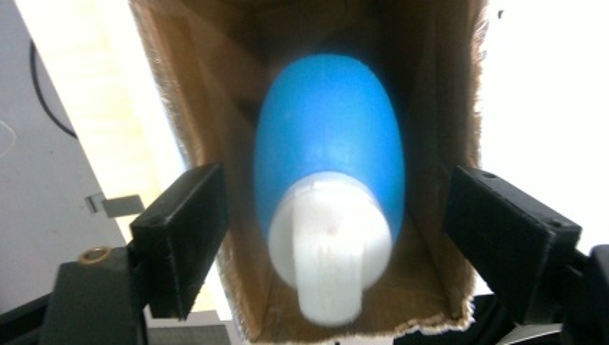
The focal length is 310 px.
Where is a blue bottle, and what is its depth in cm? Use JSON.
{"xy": [331, 151], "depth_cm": 9.5}
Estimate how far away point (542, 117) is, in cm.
24.8
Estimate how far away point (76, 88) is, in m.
0.287
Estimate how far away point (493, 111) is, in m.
0.250
